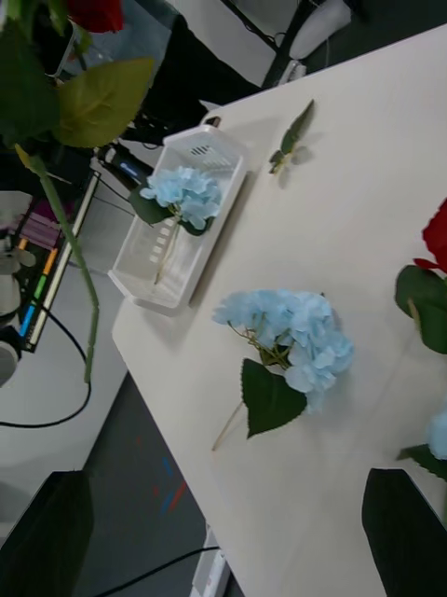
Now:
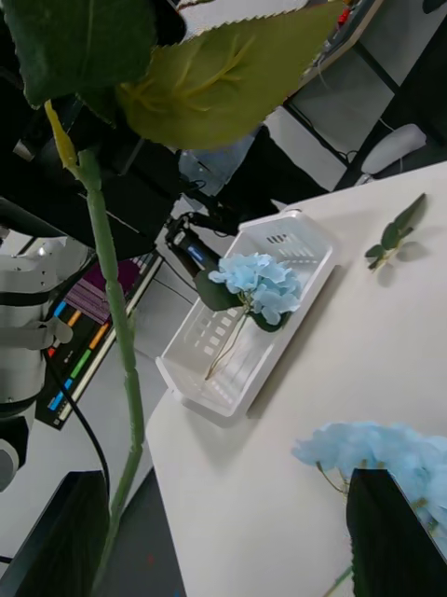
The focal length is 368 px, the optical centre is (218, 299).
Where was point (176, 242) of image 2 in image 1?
[108, 160]
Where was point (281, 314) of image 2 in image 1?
[206, 220]
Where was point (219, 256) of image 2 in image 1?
[151, 170]
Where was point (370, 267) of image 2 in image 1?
[271, 172]
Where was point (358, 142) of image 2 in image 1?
[285, 21]
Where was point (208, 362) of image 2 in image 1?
[154, 269]
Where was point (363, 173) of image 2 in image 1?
[291, 58]
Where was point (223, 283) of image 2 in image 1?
[154, 198]
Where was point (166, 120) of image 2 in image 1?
[75, 133]
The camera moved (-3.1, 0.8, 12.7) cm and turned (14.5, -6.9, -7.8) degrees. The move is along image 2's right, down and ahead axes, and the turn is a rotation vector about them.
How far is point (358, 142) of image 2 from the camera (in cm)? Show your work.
In image 1: (285, 21)
Lens distortion: too large to triangulate
Estimated depth ≈ 252.5 cm
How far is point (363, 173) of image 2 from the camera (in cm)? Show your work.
In image 1: (291, 58)
Lens distortion: small
With the camera's turn undone = (291, 58) rotated by (-14.5, 6.9, 7.8) degrees = (351, 182)
Parallax in x = 351 − 363 = -12 px
Pixels from centre = 351 − 218 = 133 px
Depth = (focal length × move right − pixels from centre × move ahead) / parallax = (368 × (-3.1) − 133 × 12.7) / (-12) = (-1140.8 − 1689.1) / (-12) = -2829.9 / (-12) = 235.8 cm
